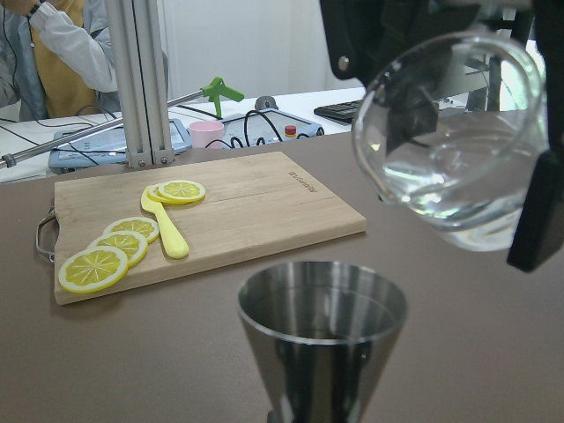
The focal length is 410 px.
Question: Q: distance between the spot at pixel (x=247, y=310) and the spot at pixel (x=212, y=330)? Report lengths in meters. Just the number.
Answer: 0.238

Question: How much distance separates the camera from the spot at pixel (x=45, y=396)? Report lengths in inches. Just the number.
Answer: 11.1

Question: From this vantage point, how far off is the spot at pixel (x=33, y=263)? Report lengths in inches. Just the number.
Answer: 16.2

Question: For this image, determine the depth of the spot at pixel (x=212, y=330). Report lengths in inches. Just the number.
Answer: 13.5

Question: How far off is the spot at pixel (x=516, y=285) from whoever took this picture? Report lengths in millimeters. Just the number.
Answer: 408

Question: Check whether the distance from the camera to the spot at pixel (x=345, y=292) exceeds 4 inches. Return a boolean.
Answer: true

